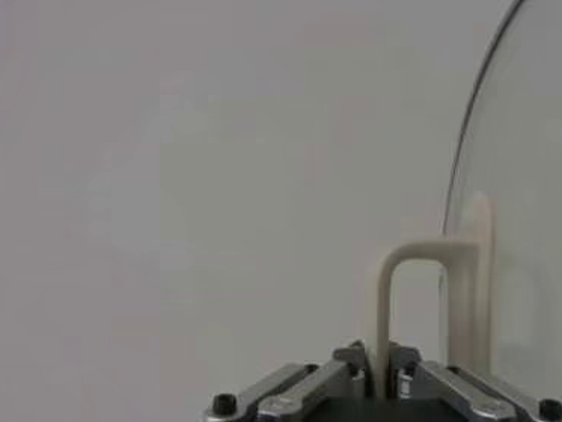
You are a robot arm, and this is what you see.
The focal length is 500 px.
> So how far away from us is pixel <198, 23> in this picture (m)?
0.600 m
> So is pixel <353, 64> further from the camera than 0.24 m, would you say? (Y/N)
Y
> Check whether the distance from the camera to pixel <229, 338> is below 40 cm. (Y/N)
N
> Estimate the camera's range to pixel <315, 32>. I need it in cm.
56.8 cm
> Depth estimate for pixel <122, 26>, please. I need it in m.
0.623 m
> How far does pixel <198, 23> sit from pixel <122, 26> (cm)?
9.2 cm
